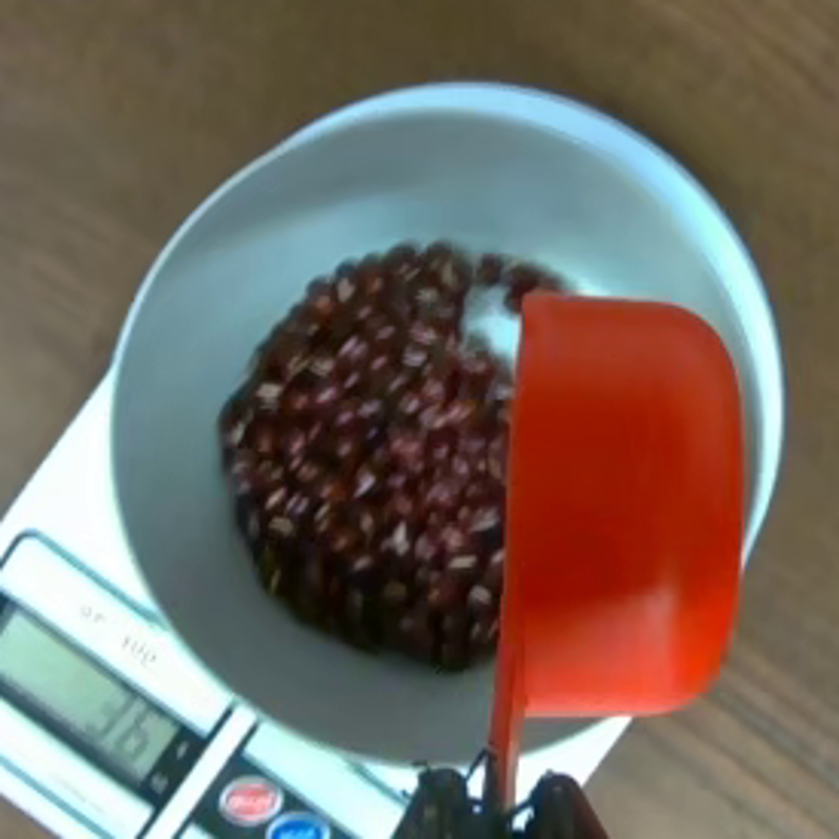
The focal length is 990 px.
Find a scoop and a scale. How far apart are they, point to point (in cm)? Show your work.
Scoop: pixel (623, 495), depth ≈ 9.7 cm
Scale: pixel (224, 813), depth ≈ 24.5 cm
Gap across the image ≈ 11.8 cm
Depth gap = 24.5 − 9.7 = 14.8 cm
Total distance = √(gap across the image² + depth gap²) = √(11.8² + 14.8²) = 18.9 cm
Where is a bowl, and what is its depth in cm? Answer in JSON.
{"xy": [480, 166], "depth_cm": 19.7}
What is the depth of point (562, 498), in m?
0.097
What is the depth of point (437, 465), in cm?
21.5
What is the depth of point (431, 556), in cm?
21.4
